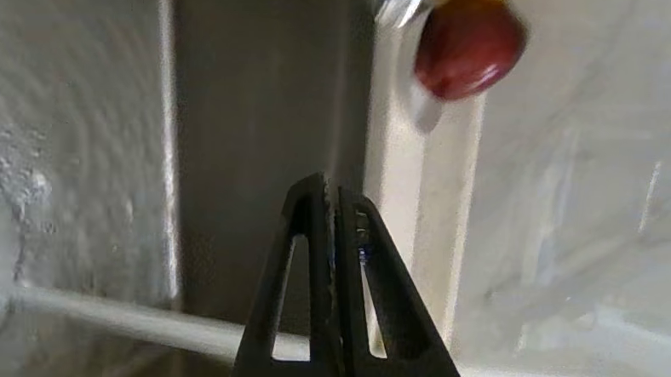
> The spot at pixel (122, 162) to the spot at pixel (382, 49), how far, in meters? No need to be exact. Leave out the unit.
0.25
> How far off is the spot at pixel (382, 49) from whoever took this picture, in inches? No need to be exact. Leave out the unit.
18
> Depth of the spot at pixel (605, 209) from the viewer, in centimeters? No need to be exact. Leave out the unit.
52
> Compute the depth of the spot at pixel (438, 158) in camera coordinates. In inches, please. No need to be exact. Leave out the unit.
22
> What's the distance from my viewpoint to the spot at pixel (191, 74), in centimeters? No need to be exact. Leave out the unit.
53
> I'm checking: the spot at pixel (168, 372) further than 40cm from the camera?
Yes
